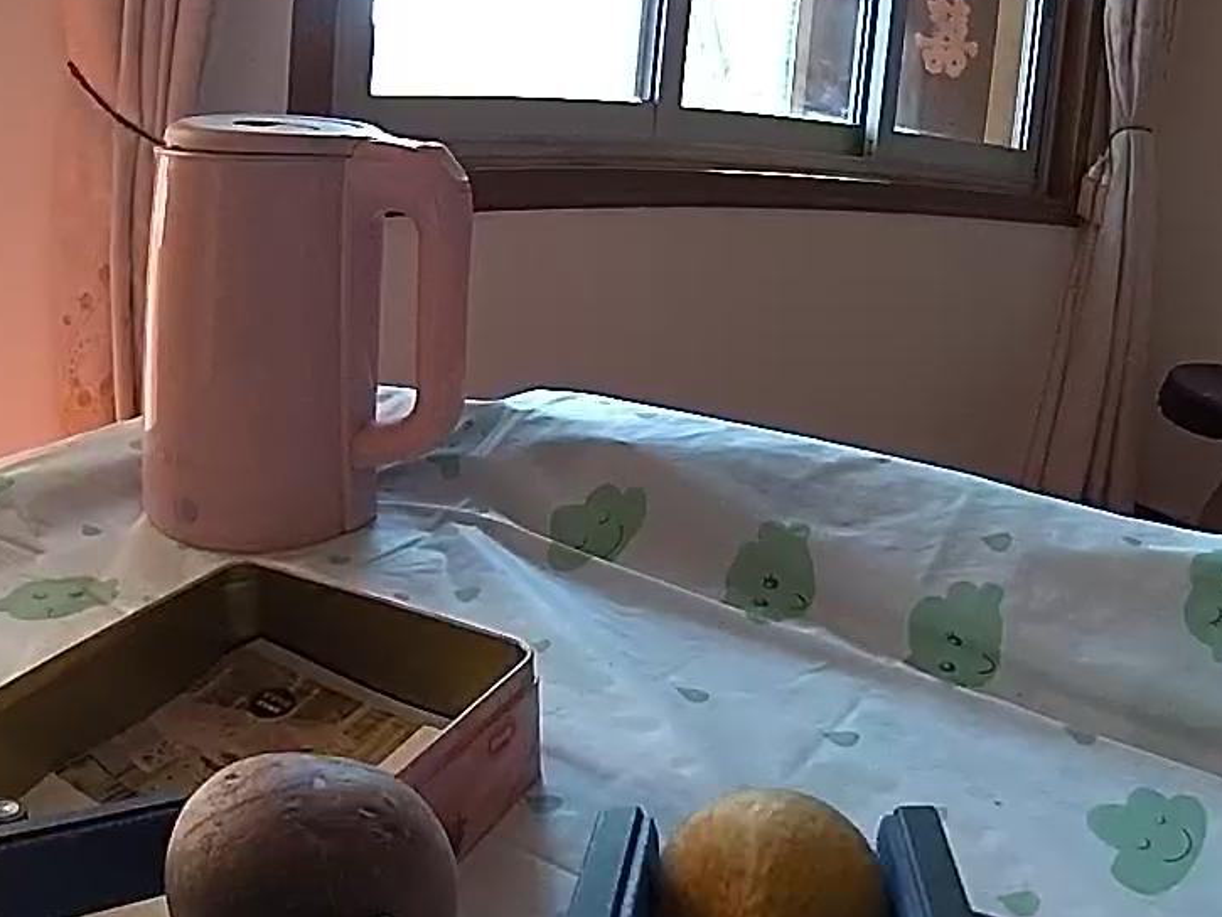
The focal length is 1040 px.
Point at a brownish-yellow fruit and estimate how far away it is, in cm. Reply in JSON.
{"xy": [767, 911], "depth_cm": 10.3}
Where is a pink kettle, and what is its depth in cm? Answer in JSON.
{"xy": [272, 439], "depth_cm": 48.5}
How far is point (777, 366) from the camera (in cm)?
180.6
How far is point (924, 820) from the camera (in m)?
0.114
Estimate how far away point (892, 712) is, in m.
0.422
